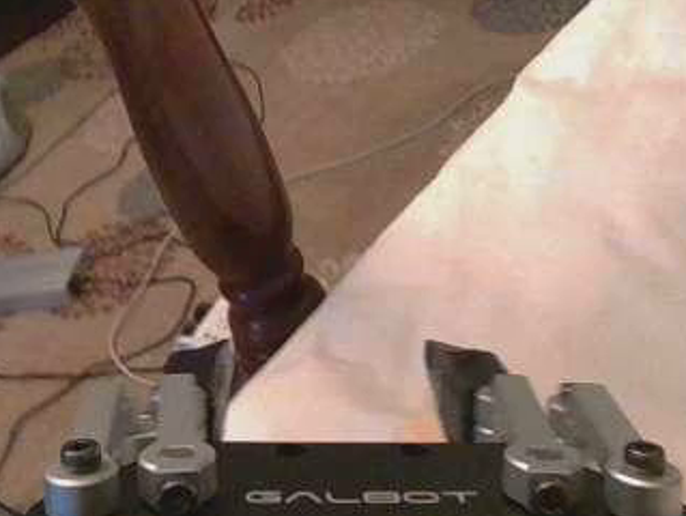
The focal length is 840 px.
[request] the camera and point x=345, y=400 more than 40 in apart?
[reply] No.
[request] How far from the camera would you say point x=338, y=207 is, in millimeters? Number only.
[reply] 1708
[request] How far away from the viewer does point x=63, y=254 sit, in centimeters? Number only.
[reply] 174.1
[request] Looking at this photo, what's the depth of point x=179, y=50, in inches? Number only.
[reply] 23.4
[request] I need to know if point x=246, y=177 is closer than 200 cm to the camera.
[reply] Yes.
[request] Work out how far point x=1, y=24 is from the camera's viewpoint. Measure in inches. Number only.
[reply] 117.5
